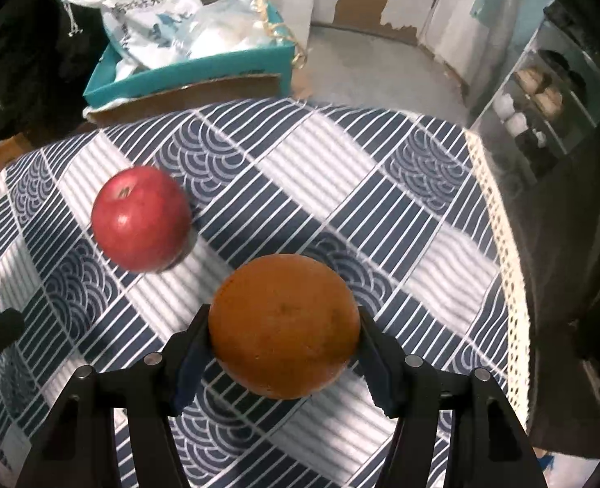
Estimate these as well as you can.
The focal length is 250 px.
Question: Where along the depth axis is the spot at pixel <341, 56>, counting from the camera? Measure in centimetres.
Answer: about 92.8 cm

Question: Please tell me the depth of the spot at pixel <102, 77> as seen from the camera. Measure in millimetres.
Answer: about 270 mm

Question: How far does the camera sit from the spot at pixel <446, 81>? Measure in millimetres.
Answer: about 994 mm

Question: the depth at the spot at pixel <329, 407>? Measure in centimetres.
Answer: about 14.6 cm

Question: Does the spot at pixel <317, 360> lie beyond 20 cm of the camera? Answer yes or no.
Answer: no

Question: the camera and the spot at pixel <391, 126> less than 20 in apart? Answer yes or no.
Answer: yes

